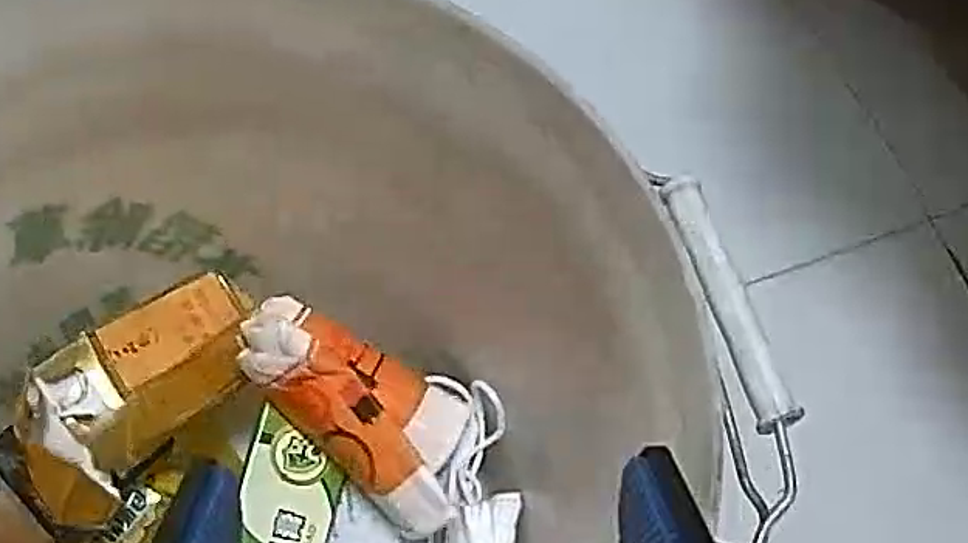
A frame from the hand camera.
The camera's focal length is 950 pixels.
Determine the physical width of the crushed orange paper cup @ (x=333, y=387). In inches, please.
Around 1.6in, I'd say.
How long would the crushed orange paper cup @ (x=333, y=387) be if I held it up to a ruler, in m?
It's 0.085m long.
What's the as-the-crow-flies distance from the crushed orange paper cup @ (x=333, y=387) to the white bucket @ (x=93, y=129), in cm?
The distance is about 11.6cm.
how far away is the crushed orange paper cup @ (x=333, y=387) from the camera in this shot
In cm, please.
The camera is 31.5cm from the crushed orange paper cup @ (x=333, y=387).
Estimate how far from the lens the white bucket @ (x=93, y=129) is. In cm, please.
Its depth is about 28.2cm.
